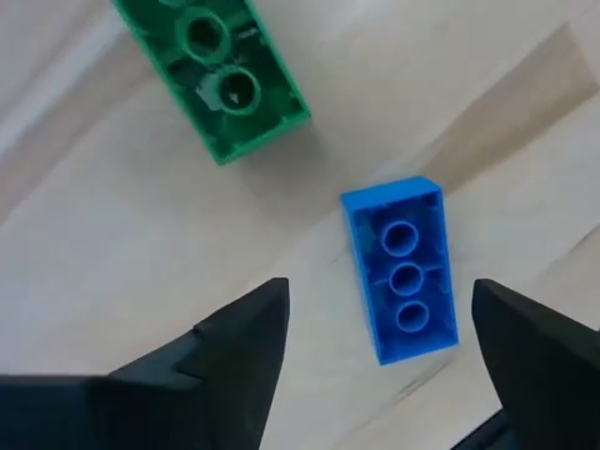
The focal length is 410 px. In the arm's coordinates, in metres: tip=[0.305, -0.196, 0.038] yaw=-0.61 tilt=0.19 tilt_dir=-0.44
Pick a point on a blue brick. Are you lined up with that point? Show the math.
Blue brick: at (401, 286)
Going straight down, the gripper lands at: (361, 251)
Gap right in the picture ≈ 0.015 m
Gap up in the picture ≈ -0.015 m
Picture right, in the arm's axes = (cos(yaw), sin(yaw)) = (cos(-0.61), sin(-0.61)) = (0.820, -0.573)
Picture up, in the arm's axes = (-sin(yaw), cos(yaw)) = (0.573, 0.820)
Move = gap right * picture right + gap up * picture up = 0.015 * (0.820, -0.573) + (-0.015) * (0.573, 0.820) = (0.004, -0.021) m
New position = tip + move = (0.305, -0.196) + (0.004, -0.021) = (0.309, -0.217) m
Distance to move = sqrt(0.004^2 + (-0.021)^2) = 0.021 m
Lined up (within 0.02 m)? 0.021 >= 0.02, so no
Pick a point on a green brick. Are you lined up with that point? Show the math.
Green brick: at (213, 71)
Going straight down, the gripper lands at: (361, 251)
Gap right in the picture ≈ -0.043 m
Gap up in the picture ≈ 0.059 m
Picture right, in the arm's axes = (cos(yaw), sin(yaw)) = (cos(-0.61), sin(-0.61)) = (0.820, -0.573)
Picture up, in the arm's axes = (-sin(yaw), cos(yaw)) = (0.573, 0.820)
Move = gap right * picture right + gap up * picture up = -0.043 * (0.820, -0.573) + 0.059 * (0.573, 0.820) = (-0.001, 0.073) m
New position = tip + move = (0.305, -0.196) + (-0.001, 0.073) = (0.304, -0.123) m
Distance to move = sqrt((-0.001)^2 + 0.073^2) = 0.073 m
Lined up (within 0.02 m)? 0.073 >= 0.02, so no
